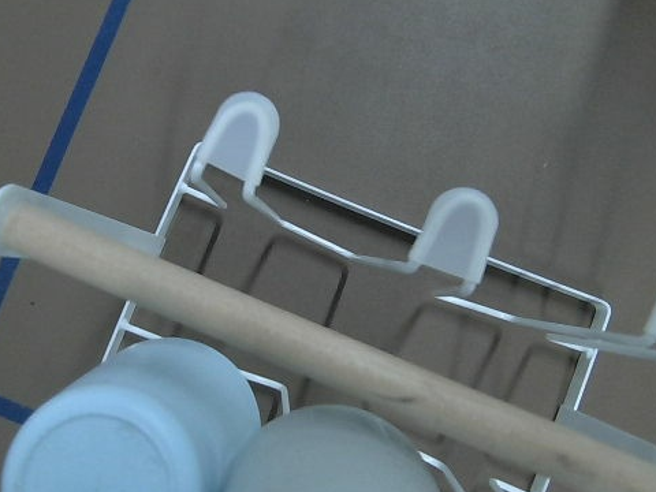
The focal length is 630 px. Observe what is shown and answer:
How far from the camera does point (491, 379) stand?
1.088 ft

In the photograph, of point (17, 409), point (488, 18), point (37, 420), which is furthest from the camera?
point (488, 18)

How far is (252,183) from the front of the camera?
0.183 m

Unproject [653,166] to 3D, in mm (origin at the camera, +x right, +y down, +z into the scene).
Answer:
(172, -42, 343)

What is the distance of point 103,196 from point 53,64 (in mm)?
79

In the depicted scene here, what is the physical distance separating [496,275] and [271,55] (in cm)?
16.9

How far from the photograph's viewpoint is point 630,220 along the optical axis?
341 mm

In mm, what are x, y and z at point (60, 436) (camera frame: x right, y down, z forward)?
(-74, 53, 172)

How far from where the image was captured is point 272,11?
0.348m

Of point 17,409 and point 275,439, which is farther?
point 17,409

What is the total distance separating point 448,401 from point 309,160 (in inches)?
8.02

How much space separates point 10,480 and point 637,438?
29.4 cm

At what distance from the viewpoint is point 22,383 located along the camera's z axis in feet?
1.073

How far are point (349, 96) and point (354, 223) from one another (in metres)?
0.069

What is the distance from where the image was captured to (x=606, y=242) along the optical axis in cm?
33.9

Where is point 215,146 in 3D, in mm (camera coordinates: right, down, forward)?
(-33, -29, 184)

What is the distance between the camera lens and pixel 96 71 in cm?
34.3

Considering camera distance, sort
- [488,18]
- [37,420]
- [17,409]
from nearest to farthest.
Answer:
1. [37,420]
2. [17,409]
3. [488,18]

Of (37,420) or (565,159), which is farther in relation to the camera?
(565,159)

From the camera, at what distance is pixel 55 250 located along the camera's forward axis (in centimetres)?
16.4

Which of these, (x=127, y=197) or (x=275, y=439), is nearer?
(x=275, y=439)

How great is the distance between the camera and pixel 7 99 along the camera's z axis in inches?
13.42

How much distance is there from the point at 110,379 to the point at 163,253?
0.155m
